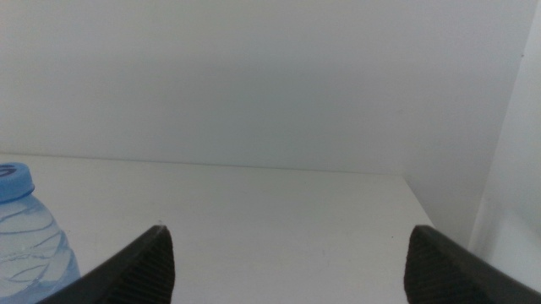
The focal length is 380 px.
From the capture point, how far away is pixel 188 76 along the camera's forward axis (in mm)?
628

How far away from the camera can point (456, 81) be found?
1.972 feet

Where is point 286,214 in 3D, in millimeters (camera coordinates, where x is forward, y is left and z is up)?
(519, -22, -86)

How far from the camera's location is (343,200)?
1.849ft

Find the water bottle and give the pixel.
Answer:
(30, 228)

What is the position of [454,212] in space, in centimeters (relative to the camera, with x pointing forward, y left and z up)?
(68.5, -32.7, -10.9)

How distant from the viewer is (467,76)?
1.959 ft

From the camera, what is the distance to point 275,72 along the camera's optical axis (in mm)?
616

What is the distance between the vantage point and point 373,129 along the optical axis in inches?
25.17

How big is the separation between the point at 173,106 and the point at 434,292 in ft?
1.96

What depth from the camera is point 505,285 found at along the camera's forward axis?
0.265 feet

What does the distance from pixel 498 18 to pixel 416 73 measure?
135 mm

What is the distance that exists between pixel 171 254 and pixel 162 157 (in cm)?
59.3

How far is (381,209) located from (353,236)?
9.0cm

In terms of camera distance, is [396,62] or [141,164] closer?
[396,62]

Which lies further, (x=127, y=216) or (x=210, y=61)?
(x=210, y=61)

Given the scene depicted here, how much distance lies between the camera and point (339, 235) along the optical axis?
477 millimetres

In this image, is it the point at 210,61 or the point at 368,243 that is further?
the point at 210,61
